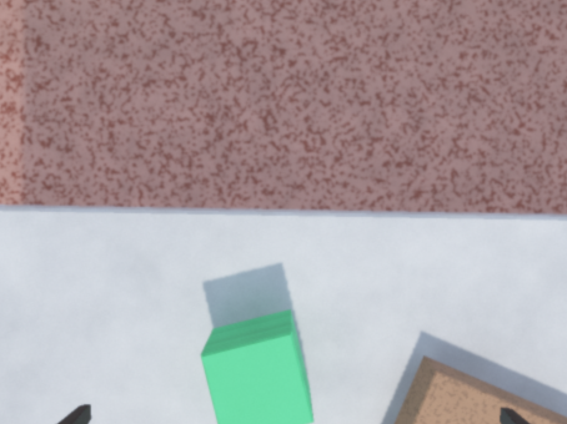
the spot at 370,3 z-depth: 1.05 meters
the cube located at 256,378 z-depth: 0.26 meters
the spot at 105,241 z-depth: 0.30 meters
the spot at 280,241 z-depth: 0.30 meters
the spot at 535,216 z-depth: 0.30 meters
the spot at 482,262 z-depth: 0.30 meters
